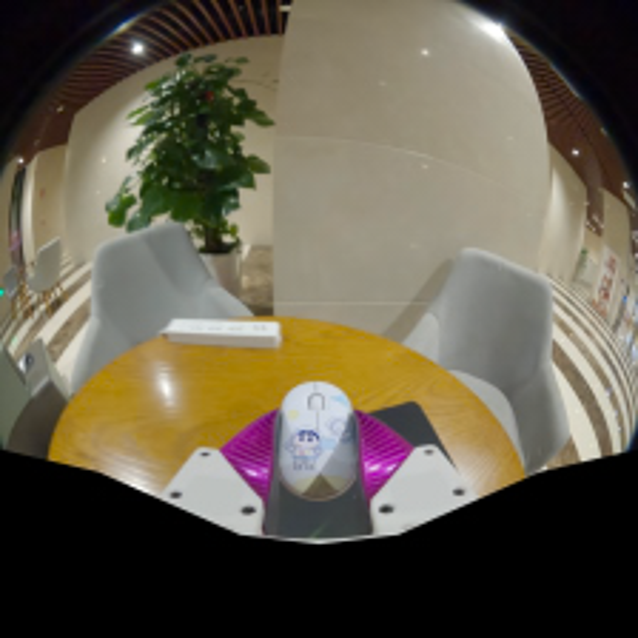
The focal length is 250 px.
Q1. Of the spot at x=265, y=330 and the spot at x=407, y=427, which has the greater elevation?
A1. the spot at x=265, y=330

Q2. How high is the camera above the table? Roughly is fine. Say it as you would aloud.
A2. thirty-one centimetres

